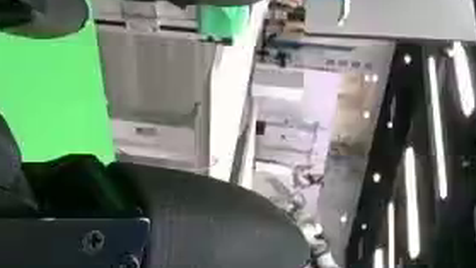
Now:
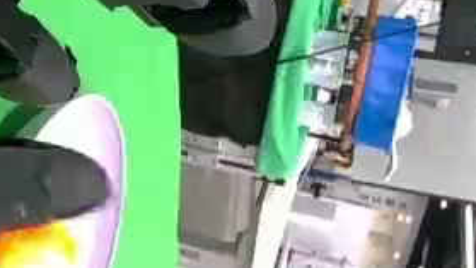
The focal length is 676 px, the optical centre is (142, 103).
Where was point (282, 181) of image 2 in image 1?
[230, 40]
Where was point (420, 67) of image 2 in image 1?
out of view
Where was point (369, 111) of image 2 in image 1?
out of view
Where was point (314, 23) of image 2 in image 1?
out of view
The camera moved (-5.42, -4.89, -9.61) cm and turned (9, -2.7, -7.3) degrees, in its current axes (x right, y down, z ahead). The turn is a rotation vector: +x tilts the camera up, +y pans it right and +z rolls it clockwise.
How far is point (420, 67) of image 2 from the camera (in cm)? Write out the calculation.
In image 1: out of view, so can't triangulate
Estimated depth: about 178.1 cm
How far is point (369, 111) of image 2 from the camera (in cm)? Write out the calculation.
In image 1: out of view, so can't triangulate
Estimated depth: about 121.9 cm
